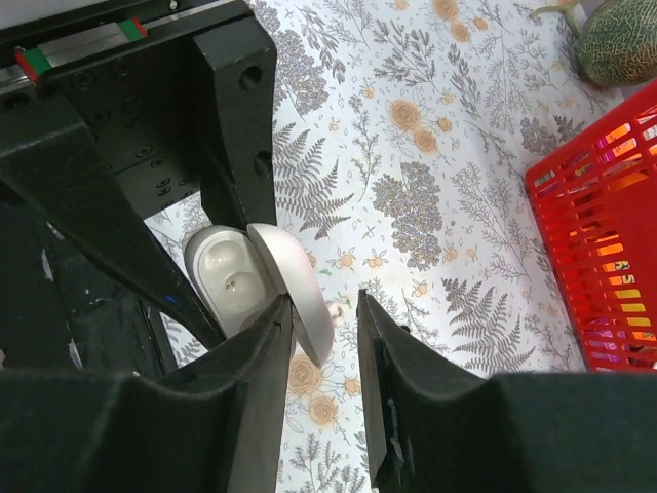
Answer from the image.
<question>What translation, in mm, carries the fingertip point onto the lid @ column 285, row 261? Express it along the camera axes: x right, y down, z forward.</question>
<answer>-14, -16, -8</answer>
